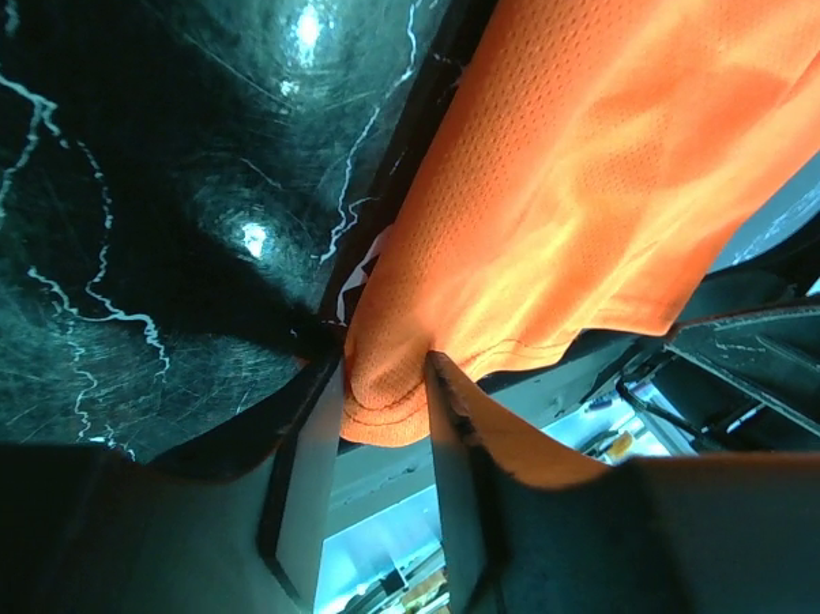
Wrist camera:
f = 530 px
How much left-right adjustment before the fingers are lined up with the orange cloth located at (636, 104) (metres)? right by 0.061 metres
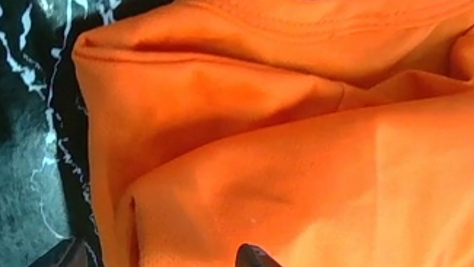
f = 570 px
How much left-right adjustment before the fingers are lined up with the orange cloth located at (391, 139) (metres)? right by 0.075 metres
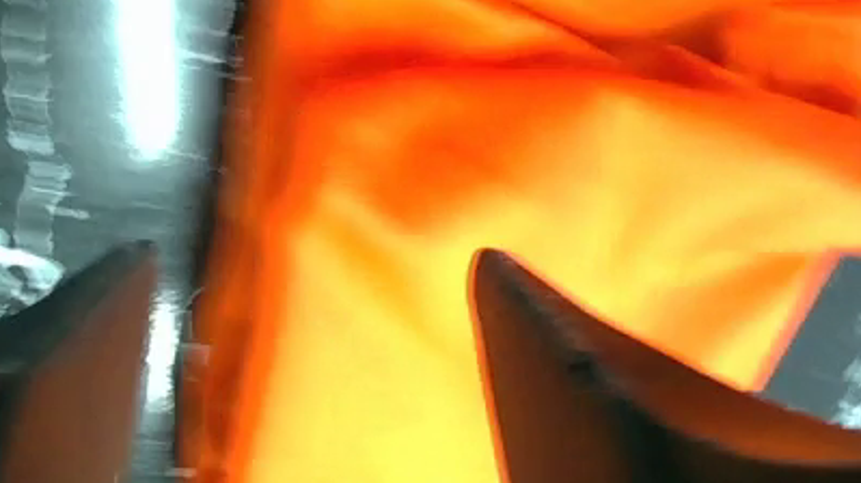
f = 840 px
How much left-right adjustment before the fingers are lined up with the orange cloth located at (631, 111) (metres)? right by 0.083 metres
